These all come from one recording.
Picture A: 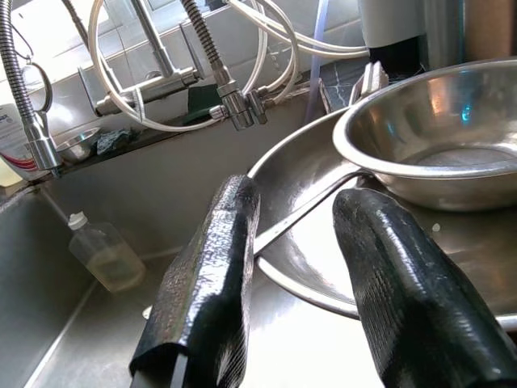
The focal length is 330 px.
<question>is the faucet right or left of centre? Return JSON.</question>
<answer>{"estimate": "left"}</answer>
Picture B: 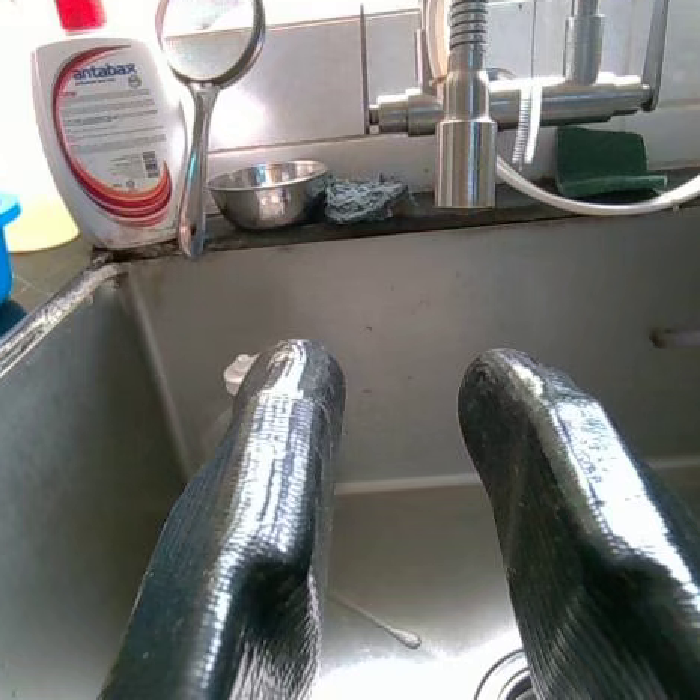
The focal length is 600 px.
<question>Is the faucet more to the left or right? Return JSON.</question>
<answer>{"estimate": "right"}</answer>
